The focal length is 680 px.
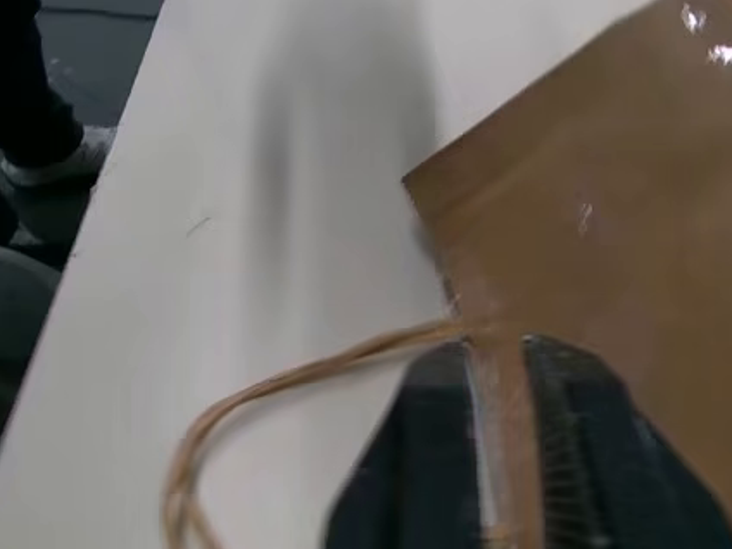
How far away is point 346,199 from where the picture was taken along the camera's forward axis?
26.1 cm

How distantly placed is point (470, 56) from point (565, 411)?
10.60 inches

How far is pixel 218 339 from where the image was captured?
227mm

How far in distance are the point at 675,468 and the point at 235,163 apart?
0.232 meters

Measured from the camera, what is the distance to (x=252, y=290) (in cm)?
23.8

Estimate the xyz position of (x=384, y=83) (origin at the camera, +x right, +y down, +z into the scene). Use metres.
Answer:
(0.008, -0.083, 0.302)

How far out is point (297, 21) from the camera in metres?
0.328

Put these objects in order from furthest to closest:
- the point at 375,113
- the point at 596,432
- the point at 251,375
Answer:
the point at 375,113
the point at 251,375
the point at 596,432

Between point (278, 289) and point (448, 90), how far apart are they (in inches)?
4.88

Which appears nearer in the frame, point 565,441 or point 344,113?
point 565,441

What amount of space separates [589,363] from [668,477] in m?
0.018

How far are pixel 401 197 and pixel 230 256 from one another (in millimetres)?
66

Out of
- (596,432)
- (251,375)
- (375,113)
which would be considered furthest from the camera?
(375,113)

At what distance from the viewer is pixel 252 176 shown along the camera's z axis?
0.270 meters

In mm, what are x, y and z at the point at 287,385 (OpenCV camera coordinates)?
(-24, 35, 214)

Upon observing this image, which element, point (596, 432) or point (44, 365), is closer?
point (596, 432)

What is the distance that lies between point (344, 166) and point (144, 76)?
0.102m

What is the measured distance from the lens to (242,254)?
0.813ft

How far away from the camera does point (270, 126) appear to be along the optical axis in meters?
0.285

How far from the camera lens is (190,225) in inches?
10.17

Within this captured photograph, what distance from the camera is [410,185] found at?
0.252m

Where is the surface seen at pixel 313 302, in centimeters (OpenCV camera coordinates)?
(-1.7, 1.0, 23.3)
